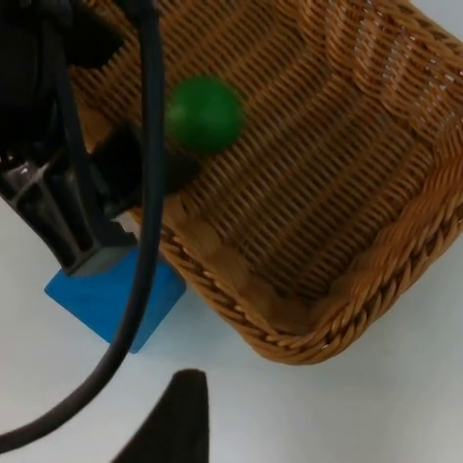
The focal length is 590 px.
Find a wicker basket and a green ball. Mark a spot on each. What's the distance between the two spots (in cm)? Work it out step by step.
Wicker basket: pixel (385, 134), depth: about 35.8 cm
Green ball: pixel (203, 112), depth: about 32.7 cm
Difference in the image plane: about 10.8 cm
Depth difference = 35.8 - 32.7 = 3.1 cm
Straight-line distance = sqrt(difference in the image plane^2 + depth difference^2) = sqrt(10.8^2 + 3.1^2) = 11.2 cm
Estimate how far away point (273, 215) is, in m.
0.348
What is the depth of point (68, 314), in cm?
35.5
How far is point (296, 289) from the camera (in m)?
0.337
